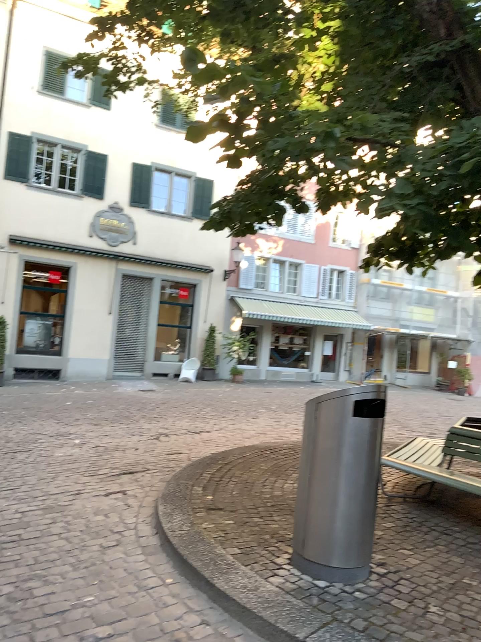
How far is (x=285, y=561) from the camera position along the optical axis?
10.8 feet

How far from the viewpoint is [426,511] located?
176 inches

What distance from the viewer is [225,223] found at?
4.41 meters

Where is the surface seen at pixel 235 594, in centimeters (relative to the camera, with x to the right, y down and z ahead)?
(-2, 153, 292)

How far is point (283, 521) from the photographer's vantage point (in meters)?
4.05

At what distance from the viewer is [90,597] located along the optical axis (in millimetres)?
3004

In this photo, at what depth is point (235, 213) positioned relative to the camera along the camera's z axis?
4426mm

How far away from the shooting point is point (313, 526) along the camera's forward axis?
3.26 m

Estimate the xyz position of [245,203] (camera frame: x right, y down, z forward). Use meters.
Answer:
(0.05, -0.92, 4.45)

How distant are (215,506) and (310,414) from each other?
4.99 ft

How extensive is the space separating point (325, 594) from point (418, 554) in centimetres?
100

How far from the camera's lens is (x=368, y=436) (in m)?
3.16

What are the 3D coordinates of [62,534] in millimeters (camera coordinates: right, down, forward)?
(-1279, 1590, 3854)

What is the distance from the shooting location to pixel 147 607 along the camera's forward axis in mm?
2916
